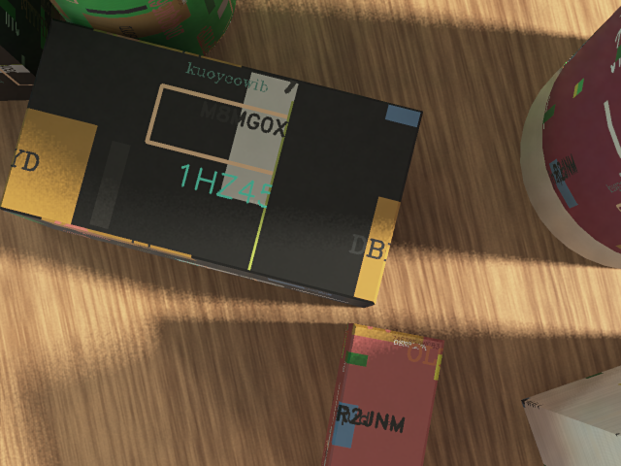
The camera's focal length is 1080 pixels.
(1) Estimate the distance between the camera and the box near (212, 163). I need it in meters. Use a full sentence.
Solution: Measured from the camera, the box near (212, 163) is 0.34 m away.
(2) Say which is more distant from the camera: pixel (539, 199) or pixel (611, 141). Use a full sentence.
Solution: In this photo, of pixel (539, 199) and pixel (611, 141), the more distant one is pixel (539, 199).
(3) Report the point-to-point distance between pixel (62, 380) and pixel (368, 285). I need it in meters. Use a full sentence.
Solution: As the crow flies, pixel (62, 380) to pixel (368, 285) is 0.14 m.
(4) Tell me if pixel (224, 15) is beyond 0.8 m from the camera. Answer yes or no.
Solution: No
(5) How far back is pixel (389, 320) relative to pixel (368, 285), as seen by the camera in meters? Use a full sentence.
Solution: Compared with pixel (368, 285), pixel (389, 320) is farther from the lens by 0.07 m.
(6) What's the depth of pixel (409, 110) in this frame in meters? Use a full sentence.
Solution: Pixel (409, 110) lies at roughly 0.34 m from the camera.
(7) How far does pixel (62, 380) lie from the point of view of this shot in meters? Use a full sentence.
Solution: Measured from the camera, pixel (62, 380) is 0.41 m away.
